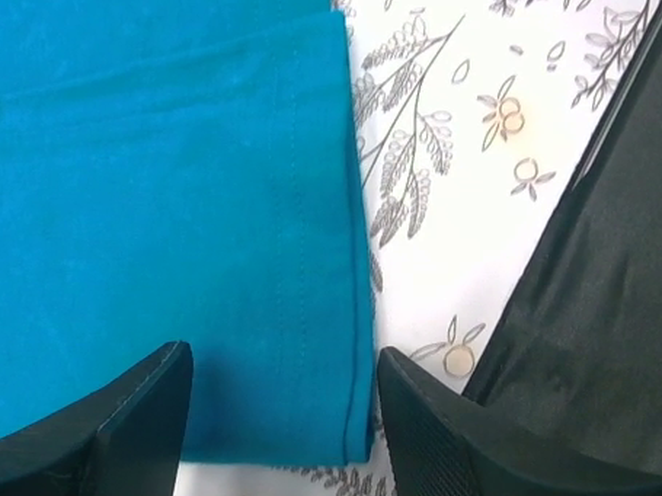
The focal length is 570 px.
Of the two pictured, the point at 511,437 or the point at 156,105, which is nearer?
the point at 511,437

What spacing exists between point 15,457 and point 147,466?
0.034 metres

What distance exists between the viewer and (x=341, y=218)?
15.2 cm

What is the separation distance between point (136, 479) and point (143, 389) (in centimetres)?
1.7

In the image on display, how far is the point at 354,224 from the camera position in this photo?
0.153 m

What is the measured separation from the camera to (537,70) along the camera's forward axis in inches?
6.02

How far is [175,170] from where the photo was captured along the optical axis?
159 mm

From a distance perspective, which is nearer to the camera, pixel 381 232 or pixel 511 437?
pixel 511 437

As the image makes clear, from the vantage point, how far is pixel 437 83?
156mm

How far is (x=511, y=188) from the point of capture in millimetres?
152

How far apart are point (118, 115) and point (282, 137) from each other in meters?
0.050

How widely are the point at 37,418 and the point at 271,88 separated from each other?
11.8 centimetres

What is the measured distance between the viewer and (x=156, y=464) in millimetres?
109

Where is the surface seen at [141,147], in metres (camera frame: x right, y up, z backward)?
(-0.054, 0.029, -0.161)

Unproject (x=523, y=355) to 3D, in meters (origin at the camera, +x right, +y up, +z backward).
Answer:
(0.050, -0.028, -0.151)

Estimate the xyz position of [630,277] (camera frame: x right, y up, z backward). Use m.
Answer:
(0.075, -0.008, -0.149)

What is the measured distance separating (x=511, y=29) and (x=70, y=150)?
0.126 metres

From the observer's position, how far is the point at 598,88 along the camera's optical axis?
15.1 cm

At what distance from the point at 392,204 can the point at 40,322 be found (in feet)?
0.355

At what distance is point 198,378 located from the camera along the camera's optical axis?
15.5 cm
